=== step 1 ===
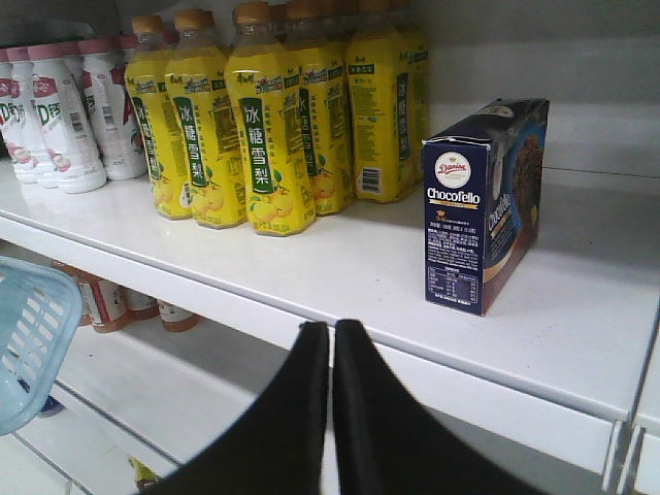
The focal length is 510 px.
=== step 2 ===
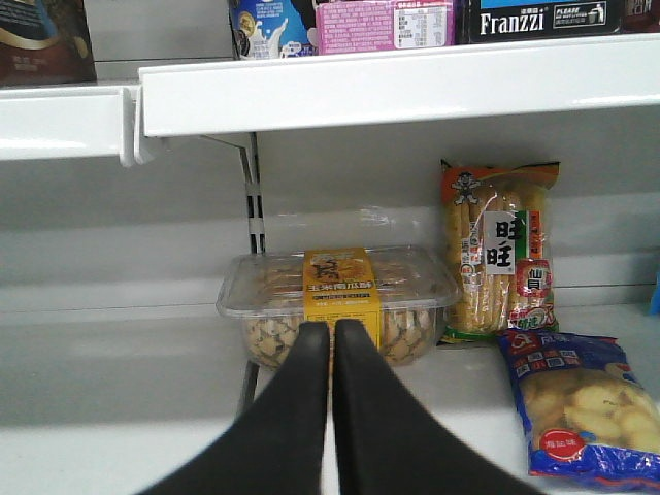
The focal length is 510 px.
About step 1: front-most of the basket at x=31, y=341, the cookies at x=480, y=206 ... The cookies.
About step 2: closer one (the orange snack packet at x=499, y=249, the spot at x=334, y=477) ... The spot at x=334, y=477.
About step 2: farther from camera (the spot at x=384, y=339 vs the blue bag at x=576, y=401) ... The spot at x=384, y=339.
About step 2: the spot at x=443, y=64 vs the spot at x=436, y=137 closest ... The spot at x=443, y=64.
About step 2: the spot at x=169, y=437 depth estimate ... 18 inches.
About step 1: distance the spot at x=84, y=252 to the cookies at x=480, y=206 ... 17 inches.
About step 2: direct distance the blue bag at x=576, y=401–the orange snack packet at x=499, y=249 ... 7 inches.
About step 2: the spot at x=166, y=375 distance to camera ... 22 inches.
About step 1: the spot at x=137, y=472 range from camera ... 38 inches.
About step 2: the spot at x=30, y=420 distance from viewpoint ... 19 inches.
